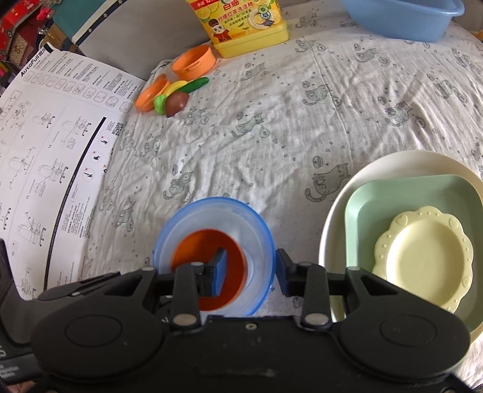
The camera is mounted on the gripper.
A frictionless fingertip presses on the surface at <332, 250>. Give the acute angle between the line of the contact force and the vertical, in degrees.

9 degrees.

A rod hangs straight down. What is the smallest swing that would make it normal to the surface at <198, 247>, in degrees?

24 degrees.

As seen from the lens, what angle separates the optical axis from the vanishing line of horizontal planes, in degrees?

55 degrees.

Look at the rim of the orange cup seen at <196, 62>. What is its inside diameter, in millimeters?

88 mm.

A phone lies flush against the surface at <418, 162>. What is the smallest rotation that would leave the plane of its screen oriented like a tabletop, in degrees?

34 degrees.

